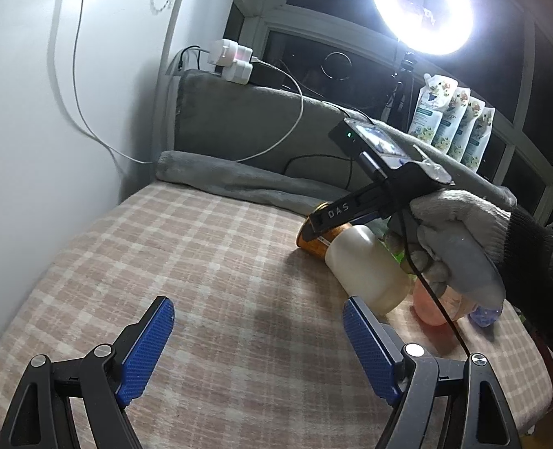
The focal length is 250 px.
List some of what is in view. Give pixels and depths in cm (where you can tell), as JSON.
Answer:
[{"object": "pink cup", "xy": [432, 307]}, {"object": "white cup", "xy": [365, 269], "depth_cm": 25.8}, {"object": "orange cup", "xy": [318, 244], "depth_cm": 31.5}, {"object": "ring light", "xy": [422, 6]}]

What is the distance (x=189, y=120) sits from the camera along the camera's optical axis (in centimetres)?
42.6

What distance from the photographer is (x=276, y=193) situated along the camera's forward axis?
435 mm

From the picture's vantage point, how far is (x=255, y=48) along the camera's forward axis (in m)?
0.953

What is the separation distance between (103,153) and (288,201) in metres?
0.324

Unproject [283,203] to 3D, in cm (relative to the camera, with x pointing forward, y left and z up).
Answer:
(43.8, -1.2, 3.6)

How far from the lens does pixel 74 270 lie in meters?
0.202

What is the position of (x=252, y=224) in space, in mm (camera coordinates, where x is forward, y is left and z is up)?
(377, 36, 1)

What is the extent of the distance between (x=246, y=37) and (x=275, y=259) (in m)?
1.072

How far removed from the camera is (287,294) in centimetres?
27.4

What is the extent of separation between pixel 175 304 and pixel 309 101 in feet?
1.247

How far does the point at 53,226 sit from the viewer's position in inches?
9.19

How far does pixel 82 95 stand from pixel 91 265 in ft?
0.727

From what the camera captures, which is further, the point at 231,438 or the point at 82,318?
the point at 82,318

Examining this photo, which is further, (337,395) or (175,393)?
(337,395)

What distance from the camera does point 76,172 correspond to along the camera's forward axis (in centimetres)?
26.2

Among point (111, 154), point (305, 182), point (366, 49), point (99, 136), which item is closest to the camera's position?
point (99, 136)

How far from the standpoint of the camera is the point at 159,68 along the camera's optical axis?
382mm
